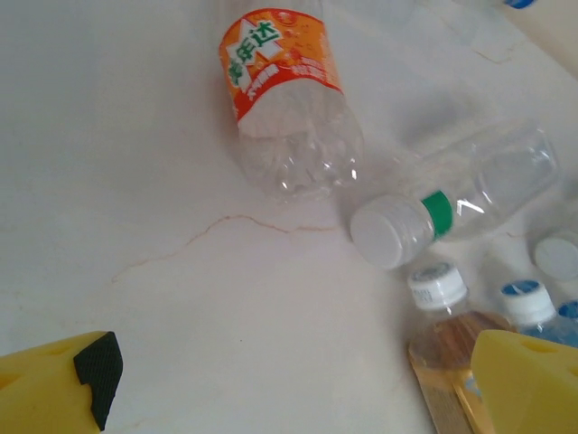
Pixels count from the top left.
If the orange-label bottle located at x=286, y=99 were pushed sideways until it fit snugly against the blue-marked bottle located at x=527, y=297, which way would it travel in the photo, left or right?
Right.
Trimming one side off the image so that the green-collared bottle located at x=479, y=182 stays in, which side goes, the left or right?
Left.
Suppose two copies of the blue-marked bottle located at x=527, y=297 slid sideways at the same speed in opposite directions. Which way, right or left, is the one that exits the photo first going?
Right.
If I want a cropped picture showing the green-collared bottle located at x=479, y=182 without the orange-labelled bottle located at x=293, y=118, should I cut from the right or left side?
Left.
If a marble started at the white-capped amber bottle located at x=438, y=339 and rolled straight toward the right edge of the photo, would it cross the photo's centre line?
No.
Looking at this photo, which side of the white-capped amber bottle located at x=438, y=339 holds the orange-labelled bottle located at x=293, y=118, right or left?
Left.
